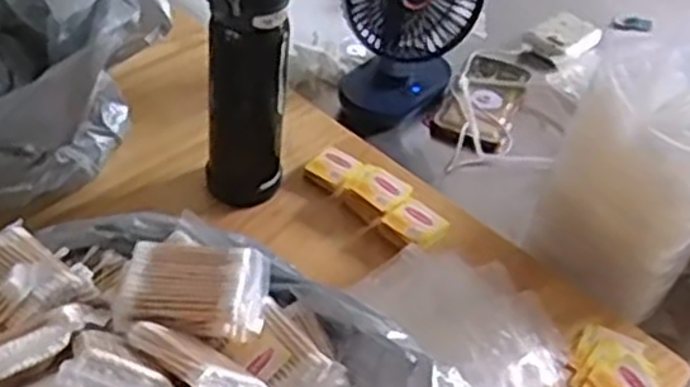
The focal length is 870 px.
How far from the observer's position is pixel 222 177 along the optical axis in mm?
771

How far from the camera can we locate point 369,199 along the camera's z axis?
2.584 feet

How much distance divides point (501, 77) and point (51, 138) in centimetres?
57.9

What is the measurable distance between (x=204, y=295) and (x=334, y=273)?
0.22 meters

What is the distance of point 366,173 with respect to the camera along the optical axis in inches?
31.51

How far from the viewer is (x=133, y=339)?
0.50 meters

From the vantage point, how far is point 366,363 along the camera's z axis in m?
0.54

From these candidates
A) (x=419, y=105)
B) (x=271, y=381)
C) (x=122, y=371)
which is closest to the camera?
(x=122, y=371)

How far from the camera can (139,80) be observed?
3.076 feet

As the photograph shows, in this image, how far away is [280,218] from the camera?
2.564 feet

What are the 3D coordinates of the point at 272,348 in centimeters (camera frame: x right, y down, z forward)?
(-4.4, 9.4, 52.2)

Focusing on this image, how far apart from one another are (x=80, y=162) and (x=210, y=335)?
29.8 cm

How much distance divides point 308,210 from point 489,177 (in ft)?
0.73

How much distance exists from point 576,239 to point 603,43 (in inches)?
20.95

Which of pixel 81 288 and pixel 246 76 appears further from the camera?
pixel 246 76

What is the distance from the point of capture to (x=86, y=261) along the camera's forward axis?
60.6cm

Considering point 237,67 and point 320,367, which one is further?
point 237,67

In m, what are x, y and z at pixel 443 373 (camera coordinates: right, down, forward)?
(0.070, 0.128, 0.614)

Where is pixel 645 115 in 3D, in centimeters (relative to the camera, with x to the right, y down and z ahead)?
(21.1, -5.4, 62.8)

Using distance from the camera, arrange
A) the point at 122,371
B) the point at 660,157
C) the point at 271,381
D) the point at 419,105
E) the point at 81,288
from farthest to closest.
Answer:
1. the point at 419,105
2. the point at 660,157
3. the point at 81,288
4. the point at 271,381
5. the point at 122,371

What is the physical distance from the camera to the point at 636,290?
742mm

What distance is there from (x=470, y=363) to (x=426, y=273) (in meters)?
0.09

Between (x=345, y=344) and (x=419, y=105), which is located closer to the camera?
(x=345, y=344)
